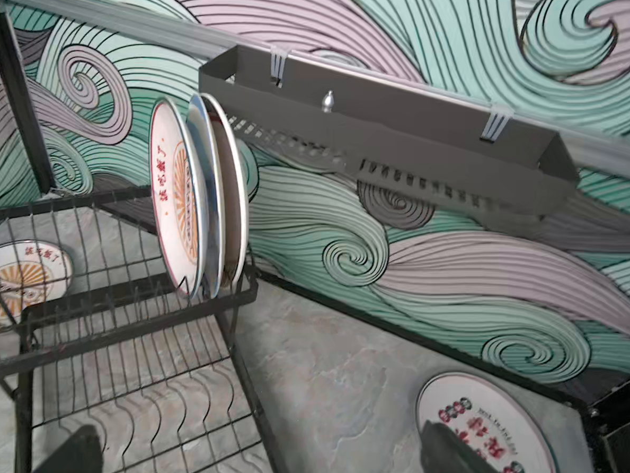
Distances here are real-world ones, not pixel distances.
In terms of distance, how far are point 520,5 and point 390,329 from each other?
519mm

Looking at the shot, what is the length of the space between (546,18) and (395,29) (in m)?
0.152

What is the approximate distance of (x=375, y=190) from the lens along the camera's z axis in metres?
0.595

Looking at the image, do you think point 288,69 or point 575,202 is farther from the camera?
point 575,202

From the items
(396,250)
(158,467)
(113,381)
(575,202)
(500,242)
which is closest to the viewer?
(158,467)

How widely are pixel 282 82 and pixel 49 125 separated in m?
0.564

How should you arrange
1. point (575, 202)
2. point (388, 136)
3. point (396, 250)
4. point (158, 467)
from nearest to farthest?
point (388, 136)
point (158, 467)
point (575, 202)
point (396, 250)

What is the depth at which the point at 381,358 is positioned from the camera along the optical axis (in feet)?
2.111

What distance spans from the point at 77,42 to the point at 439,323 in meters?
0.808

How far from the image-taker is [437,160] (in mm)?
374

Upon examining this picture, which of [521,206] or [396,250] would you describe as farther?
[396,250]

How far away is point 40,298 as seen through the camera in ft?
1.803

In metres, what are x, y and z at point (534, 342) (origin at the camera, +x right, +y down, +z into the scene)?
(0.364, 0.168, 0.674)

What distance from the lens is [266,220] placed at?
2.257ft

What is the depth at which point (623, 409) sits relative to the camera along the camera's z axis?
664 millimetres

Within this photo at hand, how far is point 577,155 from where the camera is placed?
45.7cm

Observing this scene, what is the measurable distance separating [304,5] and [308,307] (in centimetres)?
46.0

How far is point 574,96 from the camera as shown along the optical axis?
459 mm

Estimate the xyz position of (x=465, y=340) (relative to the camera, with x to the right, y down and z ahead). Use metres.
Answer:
(0.270, 0.180, 0.714)

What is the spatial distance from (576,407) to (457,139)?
0.517 meters

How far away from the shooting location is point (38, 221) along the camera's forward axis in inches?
26.51

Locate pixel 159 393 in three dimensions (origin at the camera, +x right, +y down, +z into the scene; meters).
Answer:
(-0.231, 0.218, 0.499)

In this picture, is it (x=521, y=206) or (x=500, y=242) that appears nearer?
(x=521, y=206)
